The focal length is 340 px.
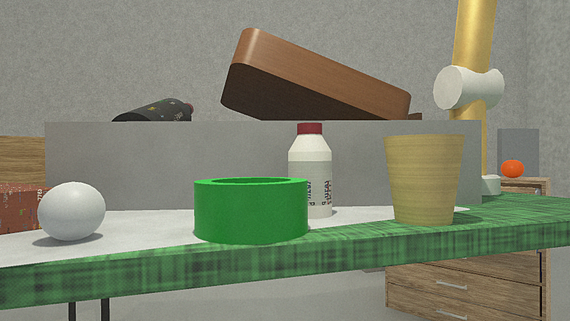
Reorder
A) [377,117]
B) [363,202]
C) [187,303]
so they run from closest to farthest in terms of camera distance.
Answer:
[363,202] < [377,117] < [187,303]

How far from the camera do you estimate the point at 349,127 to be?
46.9 cm

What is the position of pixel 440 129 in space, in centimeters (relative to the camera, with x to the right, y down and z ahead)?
(22.0, -4.4, 47.6)

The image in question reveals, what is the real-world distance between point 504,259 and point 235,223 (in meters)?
1.45

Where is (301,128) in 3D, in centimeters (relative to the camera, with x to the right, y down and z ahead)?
(2.0, -3.7, 39.2)

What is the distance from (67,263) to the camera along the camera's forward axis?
0.764 feet

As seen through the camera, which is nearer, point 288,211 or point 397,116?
point 288,211

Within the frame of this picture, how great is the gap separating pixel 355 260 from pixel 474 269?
1383mm

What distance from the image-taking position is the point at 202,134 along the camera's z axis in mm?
459

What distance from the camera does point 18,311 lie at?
1.68 m

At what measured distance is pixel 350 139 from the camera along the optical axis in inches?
18.47

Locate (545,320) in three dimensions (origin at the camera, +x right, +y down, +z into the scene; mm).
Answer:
(978, 598, 1264)

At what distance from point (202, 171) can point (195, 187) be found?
0.17 meters

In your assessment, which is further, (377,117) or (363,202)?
(377,117)

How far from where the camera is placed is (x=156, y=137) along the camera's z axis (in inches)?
17.93

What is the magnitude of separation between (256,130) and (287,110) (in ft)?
0.59

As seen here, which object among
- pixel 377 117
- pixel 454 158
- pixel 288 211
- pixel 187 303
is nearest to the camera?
pixel 288 211

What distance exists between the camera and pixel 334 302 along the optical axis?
1.74 metres

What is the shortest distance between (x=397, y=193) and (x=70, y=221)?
30.1cm

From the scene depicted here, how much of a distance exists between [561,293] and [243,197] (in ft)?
7.52

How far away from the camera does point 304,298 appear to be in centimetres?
179.5

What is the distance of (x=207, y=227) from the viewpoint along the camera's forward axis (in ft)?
0.92
